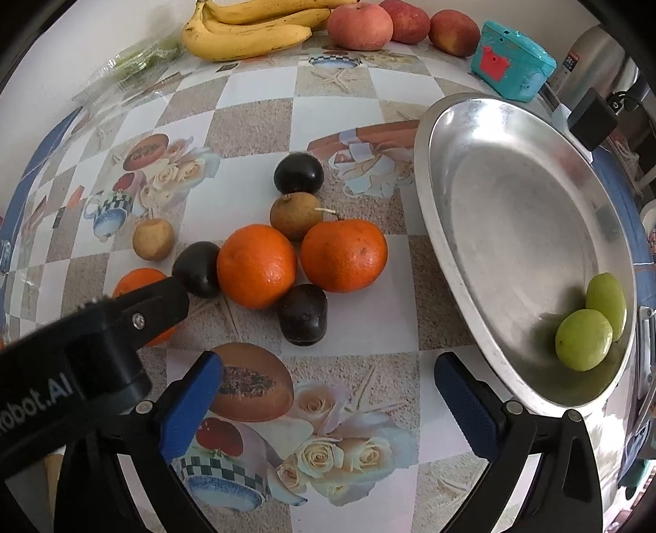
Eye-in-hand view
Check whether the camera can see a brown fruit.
yes

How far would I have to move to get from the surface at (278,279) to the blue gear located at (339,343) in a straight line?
I don't see any blue gear in this image.

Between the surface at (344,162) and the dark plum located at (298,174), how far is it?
About 0.038 metres, straight-line.

